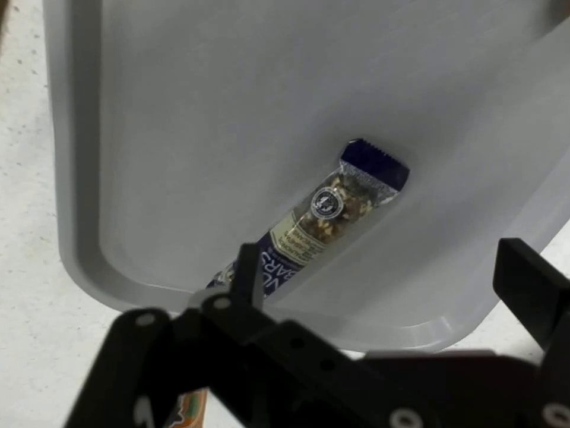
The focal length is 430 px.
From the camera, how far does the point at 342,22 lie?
0.210 metres

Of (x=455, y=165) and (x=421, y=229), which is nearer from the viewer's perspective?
(x=455, y=165)

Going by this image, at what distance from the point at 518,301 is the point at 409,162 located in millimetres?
130

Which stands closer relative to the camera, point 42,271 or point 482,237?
point 482,237

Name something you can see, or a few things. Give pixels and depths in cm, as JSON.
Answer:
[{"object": "nut bar", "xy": [323, 217], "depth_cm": 26.1}]

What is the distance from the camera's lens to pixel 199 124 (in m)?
0.245

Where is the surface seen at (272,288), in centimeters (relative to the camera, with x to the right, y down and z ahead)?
(-0.8, 5.1, 30.1)

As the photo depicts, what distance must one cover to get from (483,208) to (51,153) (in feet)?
0.886

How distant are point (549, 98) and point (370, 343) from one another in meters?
0.219

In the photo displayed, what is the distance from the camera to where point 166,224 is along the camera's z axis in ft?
0.953

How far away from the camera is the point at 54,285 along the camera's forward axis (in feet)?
1.087

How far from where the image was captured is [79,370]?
0.401 metres

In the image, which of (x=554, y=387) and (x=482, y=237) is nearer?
(x=554, y=387)

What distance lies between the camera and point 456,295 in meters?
0.331

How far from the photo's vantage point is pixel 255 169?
0.262 metres

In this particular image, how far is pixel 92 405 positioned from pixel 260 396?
34 mm

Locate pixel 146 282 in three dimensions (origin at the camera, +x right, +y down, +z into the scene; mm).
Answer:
(-103, 50, 325)

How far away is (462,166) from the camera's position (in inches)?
10.22
